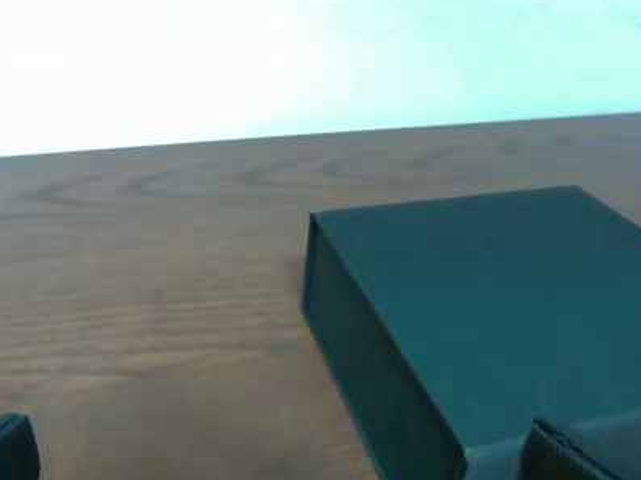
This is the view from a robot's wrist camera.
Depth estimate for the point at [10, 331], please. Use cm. Approximately 32.7 cm.
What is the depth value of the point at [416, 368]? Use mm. About 225 mm.
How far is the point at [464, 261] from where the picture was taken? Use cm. About 29.7 cm from the camera.
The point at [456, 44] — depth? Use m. About 0.678 m.
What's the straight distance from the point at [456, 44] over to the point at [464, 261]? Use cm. Somewhere around 46.7 cm.
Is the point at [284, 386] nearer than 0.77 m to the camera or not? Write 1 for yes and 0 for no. 1
